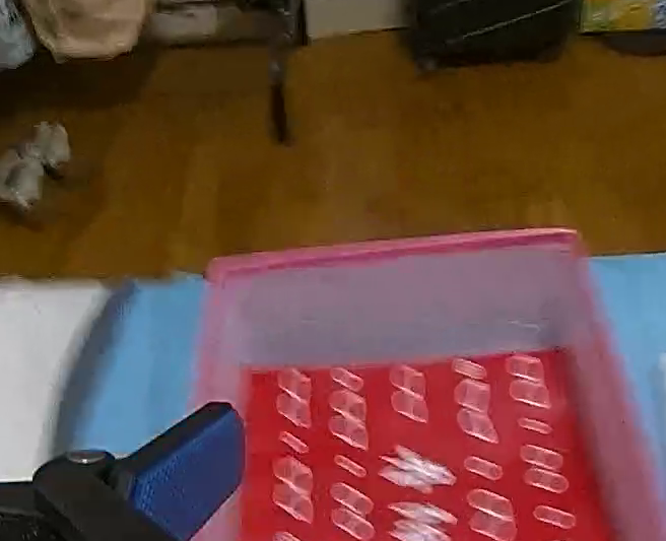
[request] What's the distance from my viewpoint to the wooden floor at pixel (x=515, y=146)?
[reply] about 141 centimeters
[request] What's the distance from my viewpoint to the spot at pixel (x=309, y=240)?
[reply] about 127 centimeters
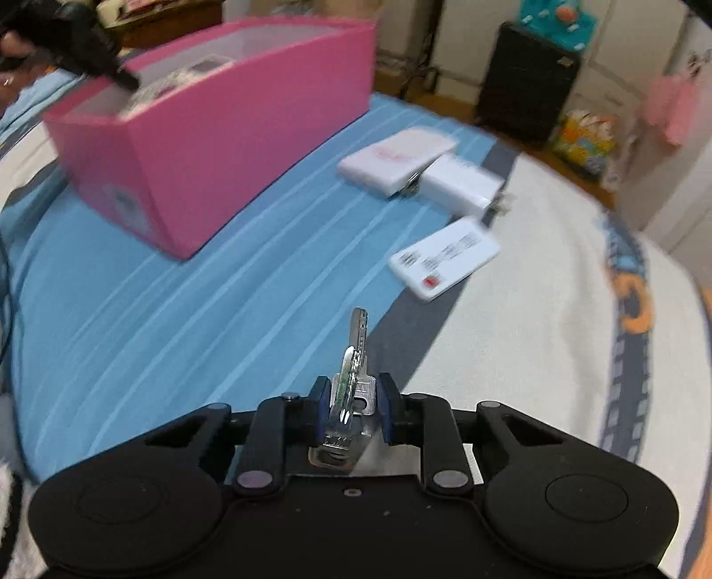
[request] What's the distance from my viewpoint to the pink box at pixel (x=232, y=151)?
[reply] about 19 centimeters
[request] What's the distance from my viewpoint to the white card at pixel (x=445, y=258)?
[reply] about 22 centimeters
